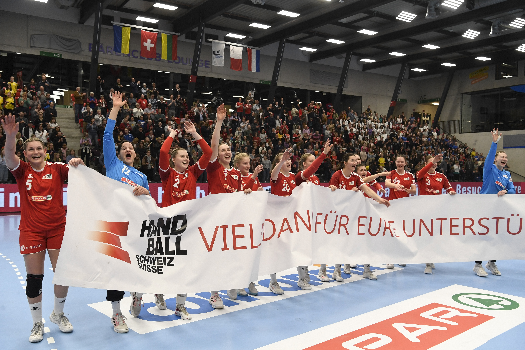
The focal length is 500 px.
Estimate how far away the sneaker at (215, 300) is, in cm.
546.0
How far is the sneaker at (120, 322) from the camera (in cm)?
466.0
